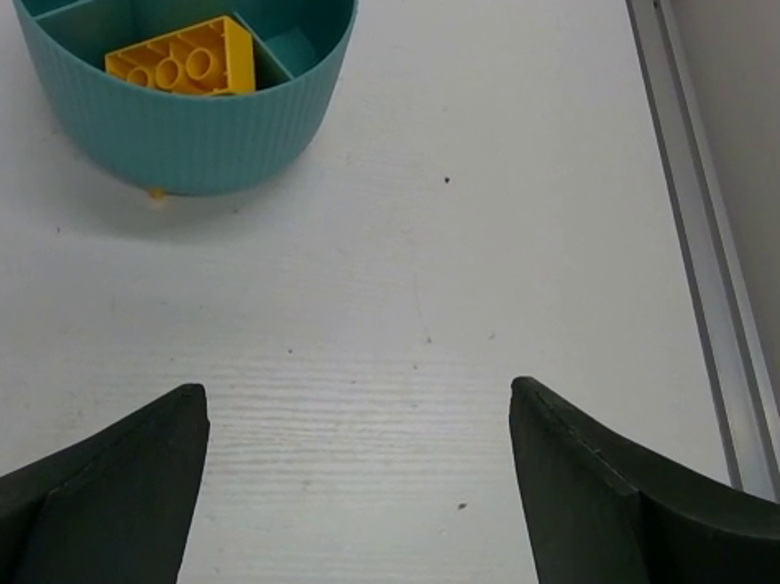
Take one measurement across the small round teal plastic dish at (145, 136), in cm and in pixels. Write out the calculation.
True size ≈ 13.0 cm
Opposite edges: (30, 53), (344, 53)
Size in pixels = 344 − 30 = 314 px
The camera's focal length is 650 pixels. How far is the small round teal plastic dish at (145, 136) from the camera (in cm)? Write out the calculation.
Distance from the camera = focal length × true size / size in pixels = 650 × 13.0 / 314 = 26.9 cm
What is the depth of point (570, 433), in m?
0.10
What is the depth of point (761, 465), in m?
0.39
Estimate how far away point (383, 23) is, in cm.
43.0
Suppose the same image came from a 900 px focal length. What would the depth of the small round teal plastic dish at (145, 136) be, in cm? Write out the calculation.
Distance from the camera = focal length × true size / size in pixels = 900 × 13.0 / 314 = 37.3 cm
